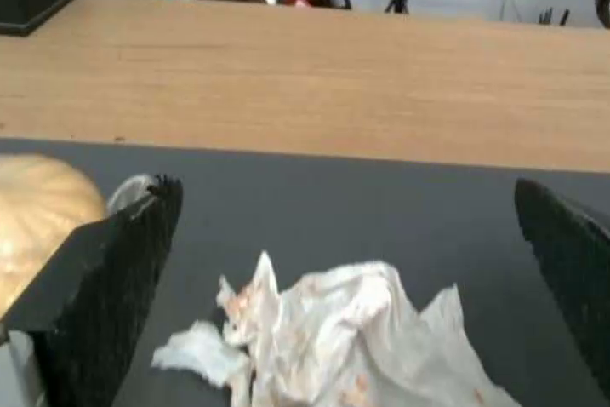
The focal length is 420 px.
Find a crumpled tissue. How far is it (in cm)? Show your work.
Pixel: (339, 356)
Opposite edges: (153, 355), (472, 345)
Span in pixels = √((472 - 153)² + (355 - 345)²) = 319 px
Real span ≈ 14.2 cm
Distance = focal length × real span / span in pixels = 420 × 14.2 / 319 = 18.7 cm
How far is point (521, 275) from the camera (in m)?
0.241
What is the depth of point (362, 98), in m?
0.366
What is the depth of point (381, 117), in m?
0.346
